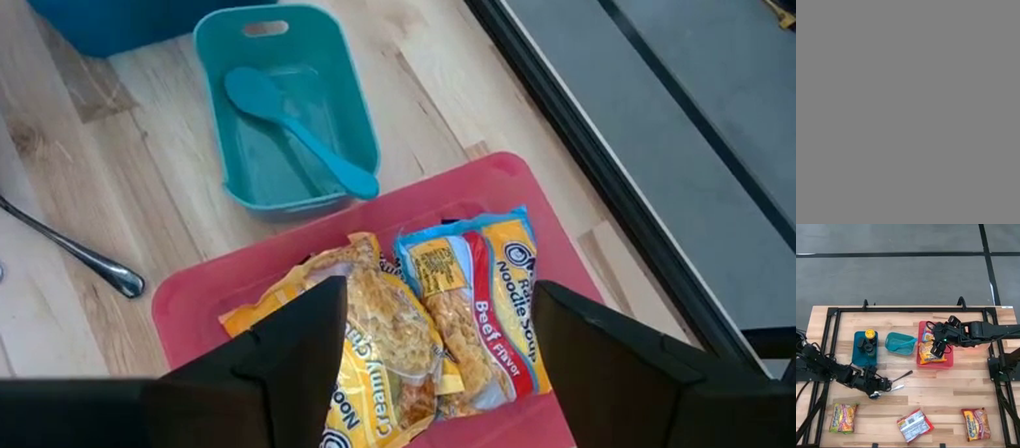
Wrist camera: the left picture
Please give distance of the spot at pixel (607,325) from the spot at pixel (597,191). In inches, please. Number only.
13.9

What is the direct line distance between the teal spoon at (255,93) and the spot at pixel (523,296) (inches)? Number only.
10.1

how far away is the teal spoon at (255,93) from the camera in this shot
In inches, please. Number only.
13.4

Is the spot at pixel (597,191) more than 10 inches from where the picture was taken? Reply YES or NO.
YES.

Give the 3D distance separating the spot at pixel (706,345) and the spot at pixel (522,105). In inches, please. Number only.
10.6

